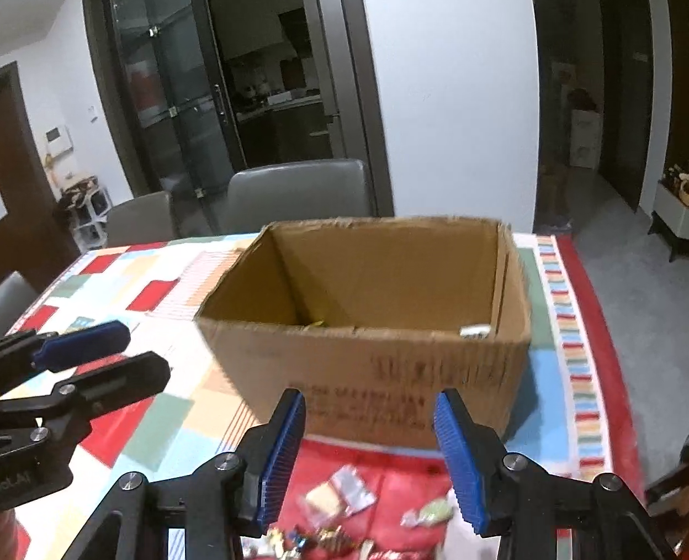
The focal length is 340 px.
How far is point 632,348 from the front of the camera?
1020mm

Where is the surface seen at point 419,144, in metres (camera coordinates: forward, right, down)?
(1.217, 0.279, -0.526)

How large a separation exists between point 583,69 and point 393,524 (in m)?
3.783

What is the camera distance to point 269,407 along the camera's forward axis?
283 mm

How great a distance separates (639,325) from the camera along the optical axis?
3.592 feet

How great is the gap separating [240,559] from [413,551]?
0.214 metres

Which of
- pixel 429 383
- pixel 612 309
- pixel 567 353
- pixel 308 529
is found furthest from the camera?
pixel 612 309

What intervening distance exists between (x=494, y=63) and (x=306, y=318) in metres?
1.113

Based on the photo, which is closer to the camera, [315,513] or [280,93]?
[315,513]

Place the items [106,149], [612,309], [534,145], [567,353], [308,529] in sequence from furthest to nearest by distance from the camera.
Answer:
[106,149], [612,309], [534,145], [567,353], [308,529]

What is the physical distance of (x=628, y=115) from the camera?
1.775 metres

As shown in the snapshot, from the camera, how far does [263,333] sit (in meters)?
0.213

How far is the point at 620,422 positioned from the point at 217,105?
69.71 inches

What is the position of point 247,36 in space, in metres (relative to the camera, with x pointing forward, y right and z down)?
(2.872, -1.086, -2.624)

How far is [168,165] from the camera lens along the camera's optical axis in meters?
1.728

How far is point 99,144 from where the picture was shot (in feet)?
5.244

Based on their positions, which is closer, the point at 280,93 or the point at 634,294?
the point at 634,294

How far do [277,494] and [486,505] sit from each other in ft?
0.175

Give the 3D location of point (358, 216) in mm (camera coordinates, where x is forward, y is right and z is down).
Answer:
(666, 26, -125)

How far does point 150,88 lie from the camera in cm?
143.1

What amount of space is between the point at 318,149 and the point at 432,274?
3.320m

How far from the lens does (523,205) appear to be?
122.0cm

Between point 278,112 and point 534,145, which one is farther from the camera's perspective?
point 278,112
